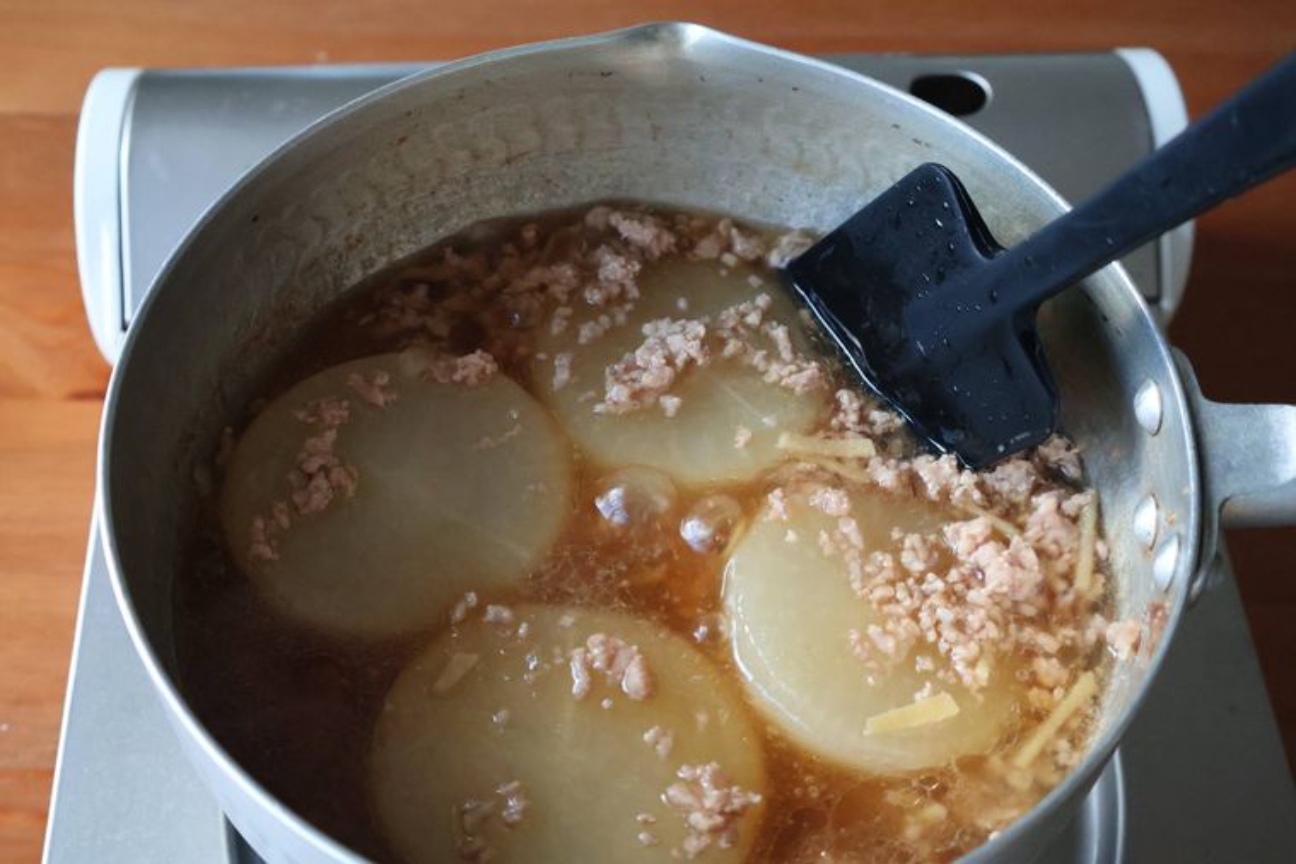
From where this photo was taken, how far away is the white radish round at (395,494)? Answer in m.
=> 0.393 meters
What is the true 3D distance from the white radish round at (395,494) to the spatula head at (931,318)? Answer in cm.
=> 10.7 centimeters
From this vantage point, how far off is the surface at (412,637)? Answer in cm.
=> 38.1 centimeters
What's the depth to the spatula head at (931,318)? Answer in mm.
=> 397 millimeters
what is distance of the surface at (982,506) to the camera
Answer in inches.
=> 15.7 inches
